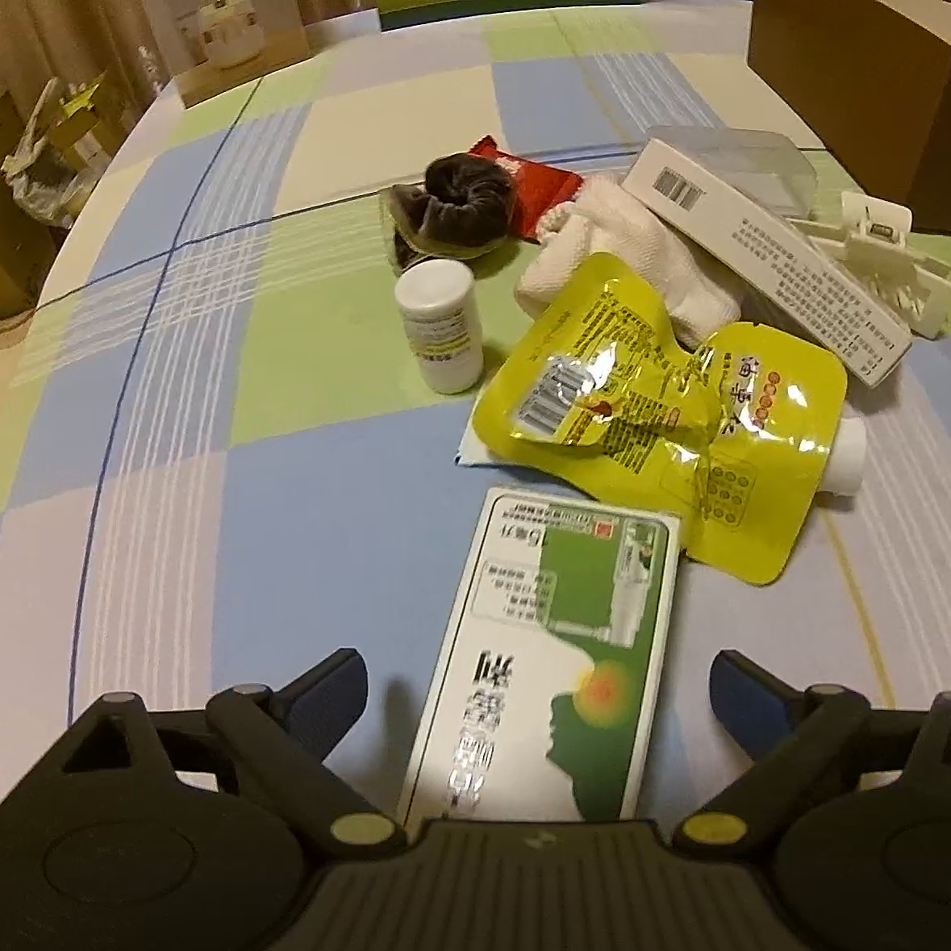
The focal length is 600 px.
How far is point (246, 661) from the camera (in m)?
0.18
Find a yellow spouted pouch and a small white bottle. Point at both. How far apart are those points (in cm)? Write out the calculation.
Yellow spouted pouch: at (719, 435), depth ≈ 17.7 cm
Small white bottle: at (436, 293), depth ≈ 18.9 cm
Difference in the image plane ≈ 10.2 cm
Depth difference = 18.9 - 17.7 = 1.2 cm
Total distance = √(difference in the image plane² + depth difference²) = √(10.2² + 1.2²) = 10.3 cm
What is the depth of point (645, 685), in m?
0.14
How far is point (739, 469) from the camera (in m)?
0.17
